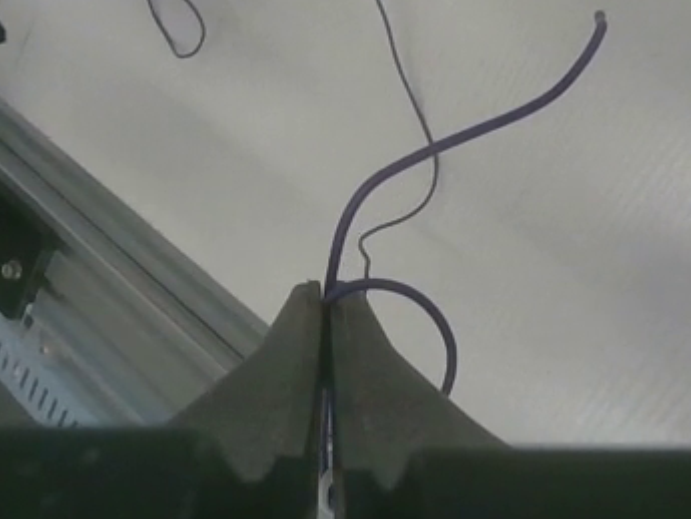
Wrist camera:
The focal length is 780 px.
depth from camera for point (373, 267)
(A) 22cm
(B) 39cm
B
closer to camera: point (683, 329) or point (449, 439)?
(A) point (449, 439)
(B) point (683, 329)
A
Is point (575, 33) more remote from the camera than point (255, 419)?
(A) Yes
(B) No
A
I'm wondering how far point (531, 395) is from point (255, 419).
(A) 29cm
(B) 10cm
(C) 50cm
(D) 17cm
A
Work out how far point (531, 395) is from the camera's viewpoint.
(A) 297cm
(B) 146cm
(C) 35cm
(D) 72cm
C
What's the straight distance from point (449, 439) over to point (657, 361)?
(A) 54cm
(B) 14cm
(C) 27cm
C
